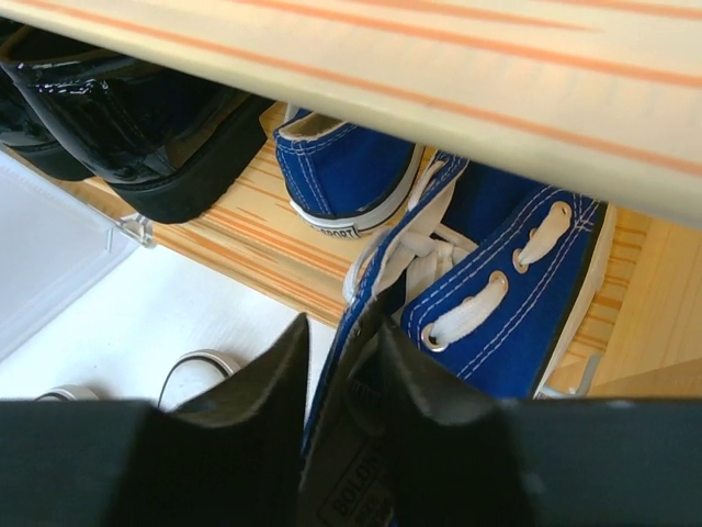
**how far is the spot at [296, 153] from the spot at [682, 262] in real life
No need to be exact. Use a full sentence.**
The direct distance between the spot at [682, 262] and the spot at [296, 153] works out to 0.14 m.

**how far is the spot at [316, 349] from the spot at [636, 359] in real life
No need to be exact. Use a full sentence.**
The direct distance between the spot at [636, 359] and the spot at [316, 349] works out to 0.26 m.

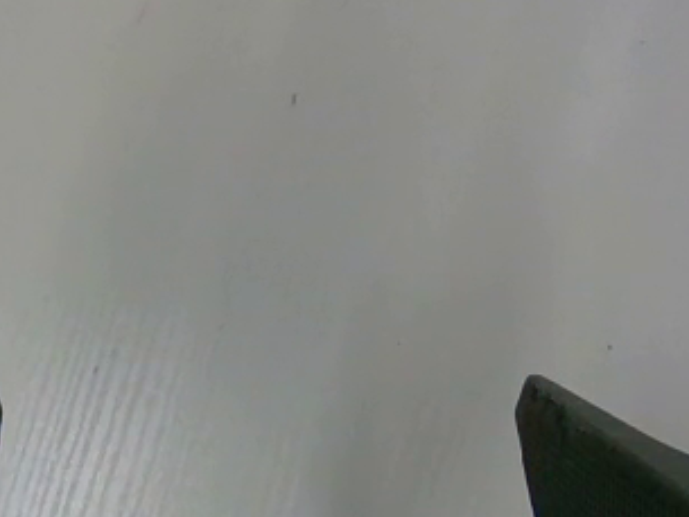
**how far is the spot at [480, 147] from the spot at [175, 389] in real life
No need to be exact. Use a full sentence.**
The direct distance between the spot at [175, 389] and the spot at [480, 147] works out to 0.13 m.

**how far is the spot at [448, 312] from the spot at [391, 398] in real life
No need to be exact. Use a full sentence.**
The direct distance between the spot at [391, 398] and the spot at [448, 312] works out to 0.03 m.

